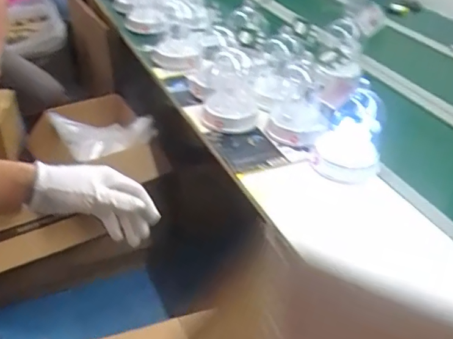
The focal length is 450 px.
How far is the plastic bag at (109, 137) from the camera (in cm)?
150.7
